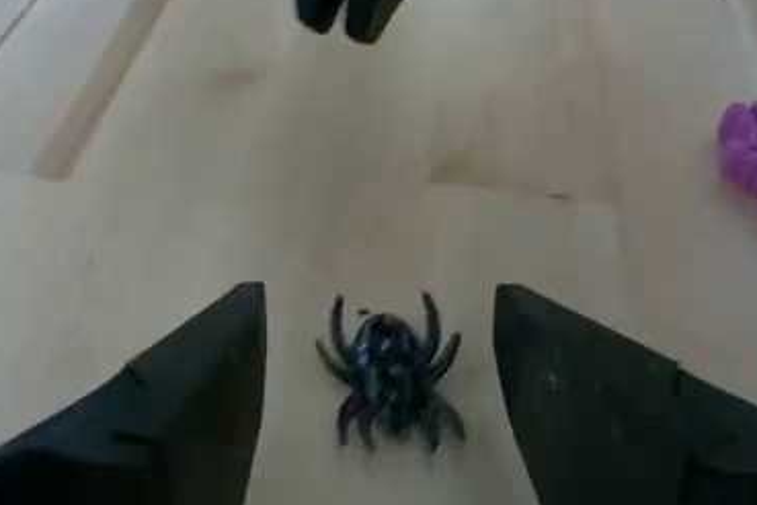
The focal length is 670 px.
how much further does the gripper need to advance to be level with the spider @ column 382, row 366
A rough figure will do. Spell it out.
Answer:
one centimetre
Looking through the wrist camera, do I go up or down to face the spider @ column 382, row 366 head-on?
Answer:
down
